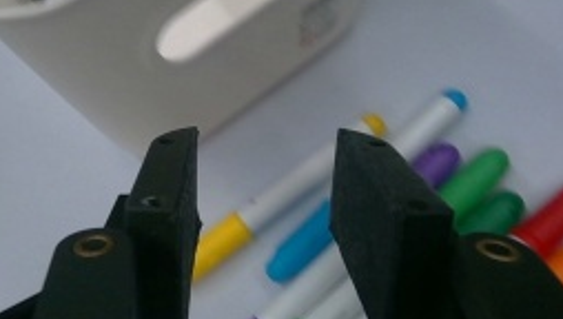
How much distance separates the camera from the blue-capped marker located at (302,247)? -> Roughly 237 mm
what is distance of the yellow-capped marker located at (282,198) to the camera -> Roughly 247 mm
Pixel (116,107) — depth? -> Roughly 199 mm
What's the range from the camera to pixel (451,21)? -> Roughly 290 mm
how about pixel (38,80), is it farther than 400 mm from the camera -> No
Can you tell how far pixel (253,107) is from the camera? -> Roughly 279 mm
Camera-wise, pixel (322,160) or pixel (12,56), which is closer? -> Pixel (322,160)
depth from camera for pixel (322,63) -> Roughly 286 mm
